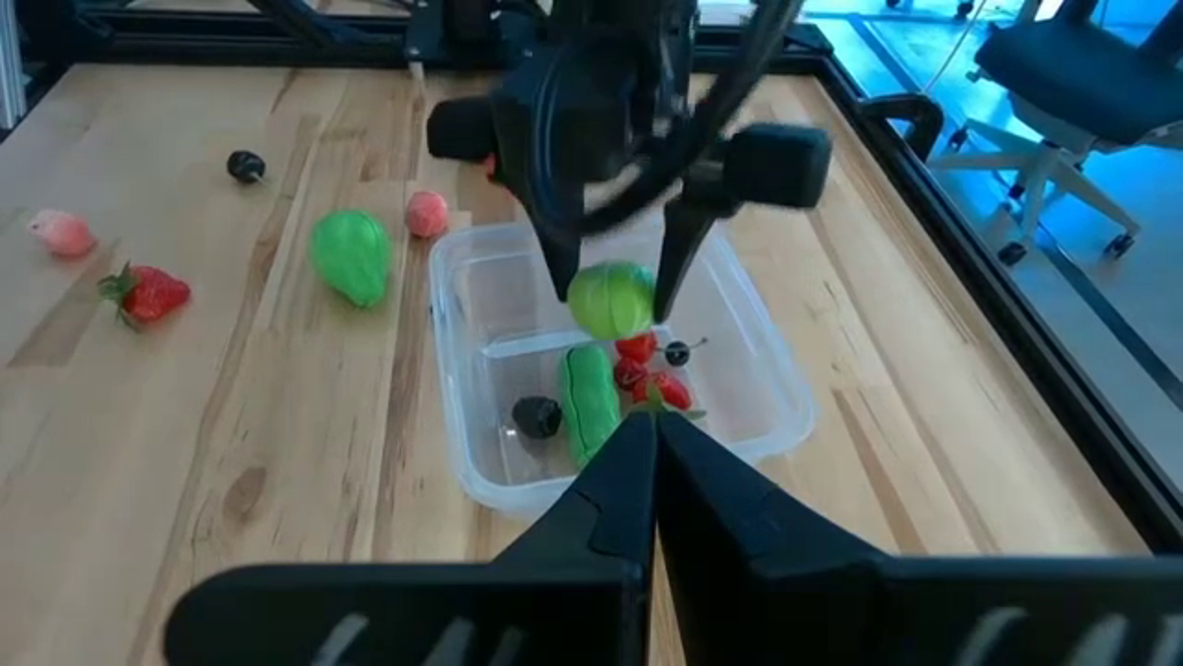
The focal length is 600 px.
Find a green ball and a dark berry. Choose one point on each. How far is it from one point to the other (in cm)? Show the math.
Green ball: pixel (610, 293), depth ≈ 31.7 cm
Dark berry: pixel (536, 409), depth ≈ 32.7 cm
Offset in the image plane ≈ 7.4 cm
Depth offset = 32.7 - 31.7 = 1.0 cm
Distance = √(offset in the image plane² + depth offset²) = √(7.4² + 1.0²) = 7.5 cm
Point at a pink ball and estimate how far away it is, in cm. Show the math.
Pixel: (426, 206)
Opposite edges: (426, 191), (426, 237)
Size in the image = 237 - 191 = 46 px
Actual size ≈ 3.3 cm
Depth = focal length · actual size / size in the image = 600 · 3.3 / 46 = 43.0 cm
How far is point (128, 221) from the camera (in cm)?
41.9
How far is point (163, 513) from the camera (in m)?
0.292
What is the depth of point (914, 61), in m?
2.717
